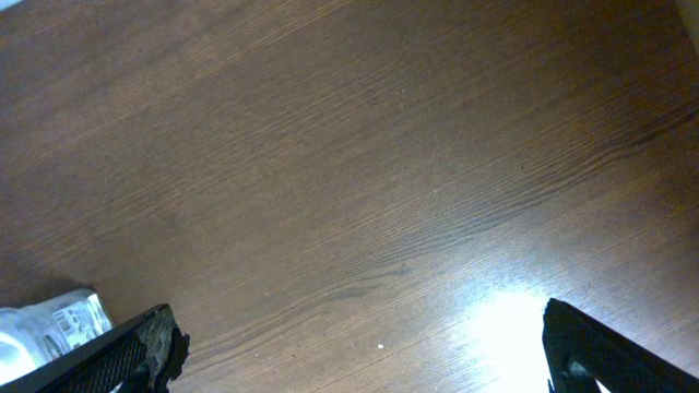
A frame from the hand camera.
what is distance of the surface at <628, 118> to the camera
In centimetres, please. -> Roughly 37.0 cm.
I'm wondering how far the surface at <389, 311> is from the surface at <220, 344>. In centimetres, please. -> Roughly 18.2 cm.
Which is farther out, the surface at <220, 344> or the surface at <46, 349>? -> The surface at <220, 344>.
Along the viewing direction, how far away is the surface at <537, 197>? In centimetres, please. -> Roughly 37.2 cm.
Depth estimate for the surface at <389, 311>, please. In centimetres, please. -> Roughly 37.5 cm.
